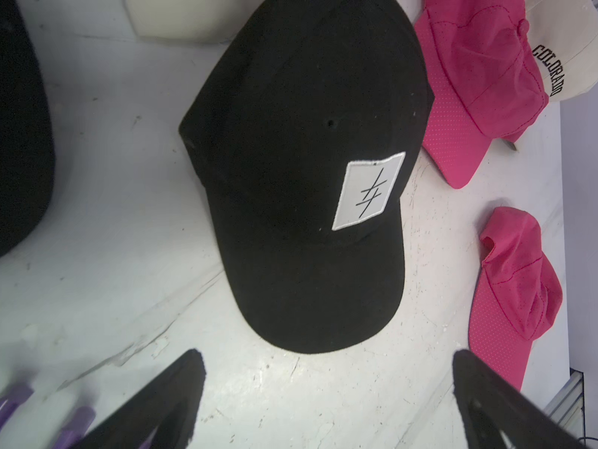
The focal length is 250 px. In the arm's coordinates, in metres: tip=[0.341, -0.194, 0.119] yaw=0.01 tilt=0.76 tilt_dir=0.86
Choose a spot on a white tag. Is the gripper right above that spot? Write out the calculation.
White tag: at (370, 176)
Where the gripper would land: (258, 308)
Offset right in the picture ~ 0.046 m
Offset up in the picture ~ 0.080 m
Picture right, in the arm's axes = (cos(yaw), sin(yaw)) = (cos(0.01), sin(0.01)) = (1.000, 0.010)
Picture up, in the arm's axes = (-sin(yaw), cos(yaw)) = (-0.010, 1.000)
Move = offset right * picture right + offset up * picture up = 0.046 * (1.000, 0.010) + 0.080 * (-0.010, 1.000) = (0.045, 0.080) m
New position = tip + move = (0.341, -0.194) + (0.045, 0.080) = (0.386, -0.114) m
Distance to move = sqrt(0.045**2 + 0.080**2) = 0.092 m
Lined up (within 0.02 m)? 0.092 >= 0.02, so no
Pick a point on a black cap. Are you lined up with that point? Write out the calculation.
Black cap: at (303, 127)
Where the gripper would land: (258, 308)
Offset right in the picture ~ -0.001 m
Offset up in the picture ~ 0.096 m
Picture right, in the arm's axes = (cos(yaw), sin(yaw)) = (cos(0.01), sin(0.01)) = (1.000, 0.010)
Picture up, in the arm's axes = (-sin(yaw), cos(yaw)) = (-0.010, 1.000)
Move = offset right * picture right + offset up * picture up = -0.001 * (1.000, 0.010) + 0.096 * (-0.010, 1.000) = (-0.002, 0.096) m
New position = tip + move = (0.341, -0.194) + (-0.002, 0.096) = (0.339, -0.098) m
Distance to move = sqrt((-0.002)**2 + 0.096**2) = 0.096 m
Lined up (within 0.02 m)? 0.096 >= 0.02, so no
